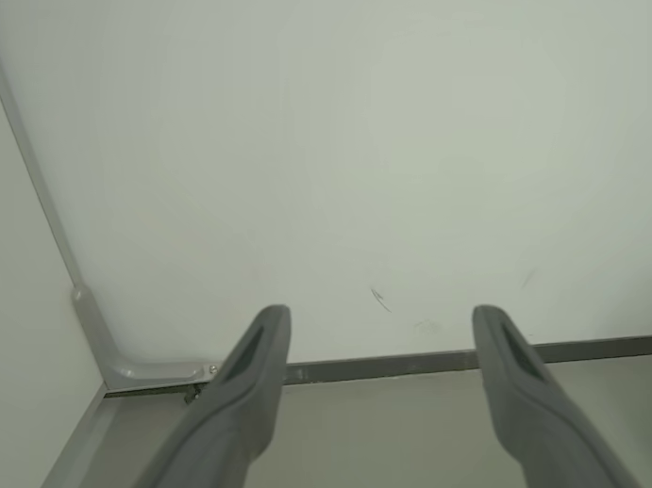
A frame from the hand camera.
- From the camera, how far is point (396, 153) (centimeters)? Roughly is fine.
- That's 74 centimeters.
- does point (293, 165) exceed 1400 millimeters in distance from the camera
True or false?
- False
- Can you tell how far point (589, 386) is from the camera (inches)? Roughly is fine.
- Estimated at 32 inches.
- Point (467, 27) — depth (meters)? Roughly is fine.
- I'd say 0.66 meters.
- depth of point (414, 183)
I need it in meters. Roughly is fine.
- Around 0.76 meters.
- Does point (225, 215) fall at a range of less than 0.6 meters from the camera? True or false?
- False
